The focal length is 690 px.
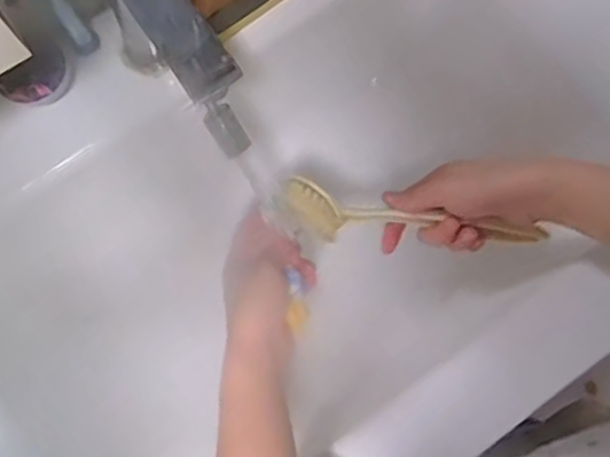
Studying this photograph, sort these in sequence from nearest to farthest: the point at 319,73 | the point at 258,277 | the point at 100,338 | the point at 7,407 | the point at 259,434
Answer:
1. the point at 259,434
2. the point at 258,277
3. the point at 7,407
4. the point at 100,338
5. the point at 319,73

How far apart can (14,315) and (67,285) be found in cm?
5.4

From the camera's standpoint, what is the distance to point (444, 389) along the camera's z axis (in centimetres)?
59.9

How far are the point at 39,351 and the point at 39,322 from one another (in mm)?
25

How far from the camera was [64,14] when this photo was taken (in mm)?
555

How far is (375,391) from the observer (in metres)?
0.608

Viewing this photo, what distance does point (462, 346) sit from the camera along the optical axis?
603mm

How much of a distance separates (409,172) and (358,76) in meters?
0.142

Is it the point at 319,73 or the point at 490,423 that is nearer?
the point at 490,423

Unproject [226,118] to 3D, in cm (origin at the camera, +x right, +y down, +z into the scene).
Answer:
(-5.8, -8.2, 51.0)

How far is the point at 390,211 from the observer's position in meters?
0.564

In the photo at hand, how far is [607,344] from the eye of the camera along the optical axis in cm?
56.2

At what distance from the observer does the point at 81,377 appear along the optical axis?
625 mm

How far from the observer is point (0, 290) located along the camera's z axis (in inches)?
23.43

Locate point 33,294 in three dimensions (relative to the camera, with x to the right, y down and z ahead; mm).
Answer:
(-240, 58, 614)

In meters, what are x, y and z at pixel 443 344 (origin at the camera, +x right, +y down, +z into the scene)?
(0.120, 0.099, 0.608)

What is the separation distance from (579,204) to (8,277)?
1.537 feet

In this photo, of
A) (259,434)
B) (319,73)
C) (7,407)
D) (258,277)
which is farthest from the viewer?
(319,73)

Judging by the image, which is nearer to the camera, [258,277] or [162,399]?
[258,277]

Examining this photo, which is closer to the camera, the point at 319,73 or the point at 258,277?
the point at 258,277

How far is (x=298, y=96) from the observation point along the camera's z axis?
733mm

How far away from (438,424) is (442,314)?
92 millimetres

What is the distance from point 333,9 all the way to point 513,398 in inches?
16.48
